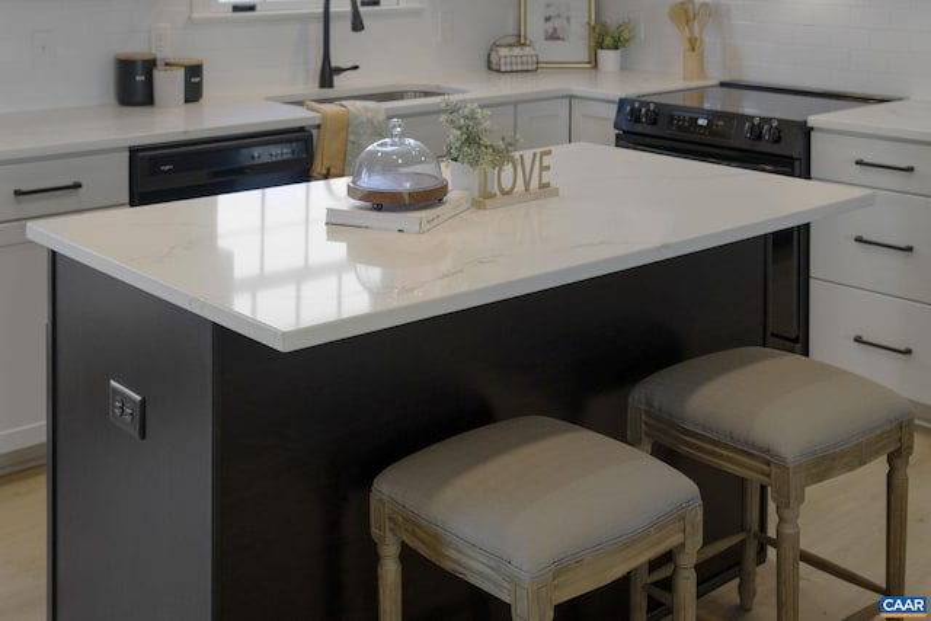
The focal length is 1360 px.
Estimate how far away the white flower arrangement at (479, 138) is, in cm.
297.5
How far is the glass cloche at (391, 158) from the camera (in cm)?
288.9
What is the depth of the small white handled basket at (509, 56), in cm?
580.5
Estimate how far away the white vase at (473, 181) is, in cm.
301.6
